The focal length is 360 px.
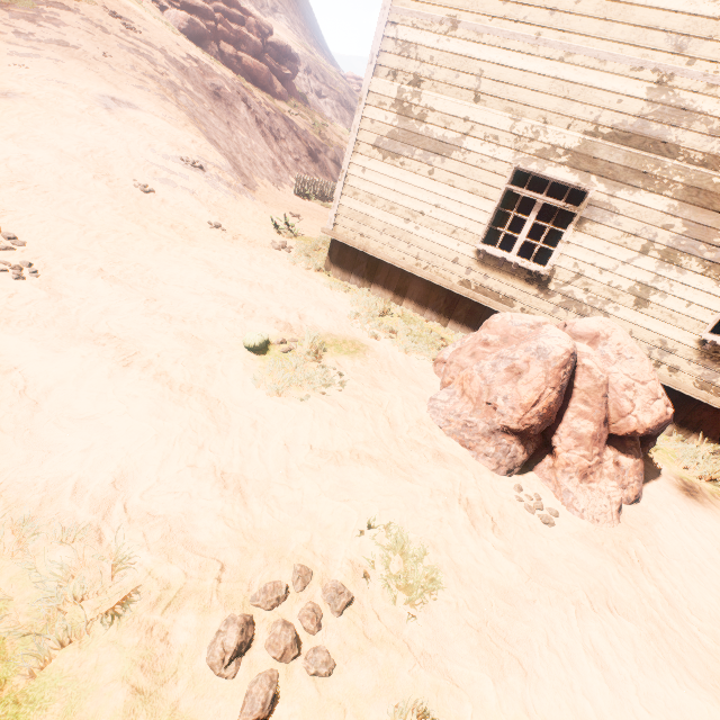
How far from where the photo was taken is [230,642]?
2080mm

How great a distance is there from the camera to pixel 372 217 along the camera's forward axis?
7.86 meters

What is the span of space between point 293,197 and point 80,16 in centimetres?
997

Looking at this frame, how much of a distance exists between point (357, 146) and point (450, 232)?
2.68 m

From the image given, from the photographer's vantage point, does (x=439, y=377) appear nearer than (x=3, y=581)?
No

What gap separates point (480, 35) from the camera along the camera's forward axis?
6043 millimetres

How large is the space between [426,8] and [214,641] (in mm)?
9031

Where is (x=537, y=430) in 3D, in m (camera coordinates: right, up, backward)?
(2.10, -0.83, -4.27)

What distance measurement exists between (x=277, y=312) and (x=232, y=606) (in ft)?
15.2

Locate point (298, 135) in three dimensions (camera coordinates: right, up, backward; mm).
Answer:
(-4207, 15401, -24703)

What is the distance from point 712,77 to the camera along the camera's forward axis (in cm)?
505

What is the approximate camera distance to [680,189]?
5562 millimetres

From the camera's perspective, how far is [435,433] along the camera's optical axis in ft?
15.1

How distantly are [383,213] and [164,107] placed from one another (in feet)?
35.6

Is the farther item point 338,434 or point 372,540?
point 338,434

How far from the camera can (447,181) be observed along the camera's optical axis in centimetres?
697

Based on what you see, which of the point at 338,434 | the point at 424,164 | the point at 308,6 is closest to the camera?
the point at 338,434

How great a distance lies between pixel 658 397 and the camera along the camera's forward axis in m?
4.67

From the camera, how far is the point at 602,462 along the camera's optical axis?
4.41 metres

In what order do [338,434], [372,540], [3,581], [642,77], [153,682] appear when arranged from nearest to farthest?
[153,682] → [3,581] → [372,540] → [338,434] → [642,77]

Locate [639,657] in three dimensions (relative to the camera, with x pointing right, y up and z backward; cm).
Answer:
(223, -237, -287)

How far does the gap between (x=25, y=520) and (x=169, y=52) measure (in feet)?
70.1

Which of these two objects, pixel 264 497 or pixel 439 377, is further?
pixel 439 377
